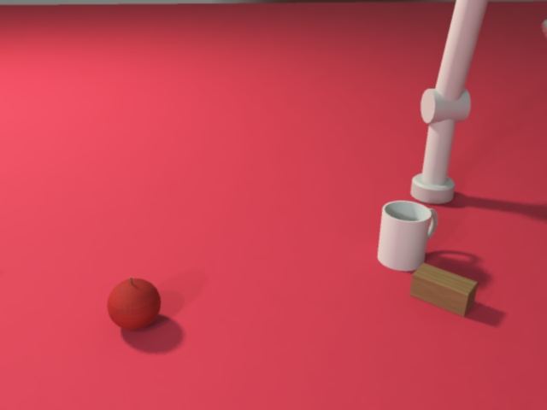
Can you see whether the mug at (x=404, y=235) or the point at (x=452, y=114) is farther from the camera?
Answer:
The point at (x=452, y=114) is deeper.
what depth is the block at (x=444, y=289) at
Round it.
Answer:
The camera is 67 cm from the block at (x=444, y=289).
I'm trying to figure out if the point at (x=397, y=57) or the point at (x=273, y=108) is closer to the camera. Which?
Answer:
Going with the point at (x=273, y=108).
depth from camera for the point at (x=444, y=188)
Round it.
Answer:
Maybe 95 cm.
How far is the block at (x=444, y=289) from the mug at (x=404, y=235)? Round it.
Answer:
approx 10 cm
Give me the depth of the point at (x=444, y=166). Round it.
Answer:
95 cm from the camera.
